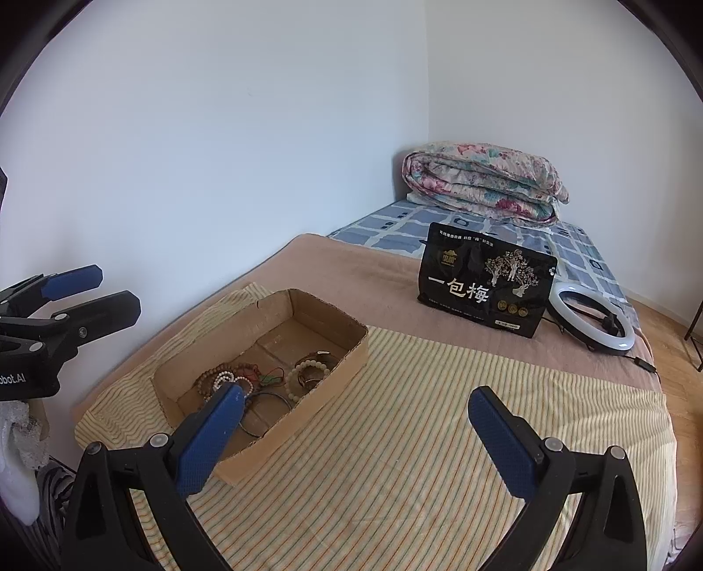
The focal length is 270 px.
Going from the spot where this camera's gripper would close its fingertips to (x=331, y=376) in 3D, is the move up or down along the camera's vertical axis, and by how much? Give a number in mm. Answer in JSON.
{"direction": "down", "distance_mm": 42}

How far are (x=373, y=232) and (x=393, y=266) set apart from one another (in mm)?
287

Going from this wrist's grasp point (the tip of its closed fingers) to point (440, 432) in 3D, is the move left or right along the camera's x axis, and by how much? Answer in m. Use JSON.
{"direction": "right", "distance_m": 0.099}

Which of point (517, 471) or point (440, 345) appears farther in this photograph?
point (440, 345)

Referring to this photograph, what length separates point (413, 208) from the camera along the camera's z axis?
3.612ft

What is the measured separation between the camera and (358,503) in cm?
21.7

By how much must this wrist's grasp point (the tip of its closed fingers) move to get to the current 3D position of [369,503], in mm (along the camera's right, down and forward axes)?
(14, 161, 87)

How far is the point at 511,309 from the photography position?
0.40m

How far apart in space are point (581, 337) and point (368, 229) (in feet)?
2.33

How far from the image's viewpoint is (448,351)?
387 millimetres

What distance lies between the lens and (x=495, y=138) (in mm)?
1146

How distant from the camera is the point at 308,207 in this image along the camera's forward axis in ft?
2.42

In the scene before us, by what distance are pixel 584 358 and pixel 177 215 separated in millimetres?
800

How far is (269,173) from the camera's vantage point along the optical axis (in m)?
0.57

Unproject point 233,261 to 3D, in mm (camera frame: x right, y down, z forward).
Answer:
(-277, -101, 575)

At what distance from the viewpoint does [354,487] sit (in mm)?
233

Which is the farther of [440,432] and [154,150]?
[154,150]

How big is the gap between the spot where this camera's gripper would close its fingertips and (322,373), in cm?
20.3

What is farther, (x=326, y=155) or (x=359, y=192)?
(x=359, y=192)

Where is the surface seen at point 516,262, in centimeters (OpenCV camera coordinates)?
(26.5, -7.0, 38.1)

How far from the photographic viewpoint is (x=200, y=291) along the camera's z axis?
0.52m

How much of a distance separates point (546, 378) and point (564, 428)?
0.09 metres

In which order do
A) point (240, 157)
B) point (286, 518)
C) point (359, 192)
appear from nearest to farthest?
point (286, 518) < point (240, 157) < point (359, 192)

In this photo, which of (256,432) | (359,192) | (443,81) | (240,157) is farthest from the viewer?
(443,81)

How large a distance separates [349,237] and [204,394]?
0.63 m

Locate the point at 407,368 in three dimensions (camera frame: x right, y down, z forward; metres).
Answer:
(0.075, 0.089, 0.367)

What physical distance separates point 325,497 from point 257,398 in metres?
0.16
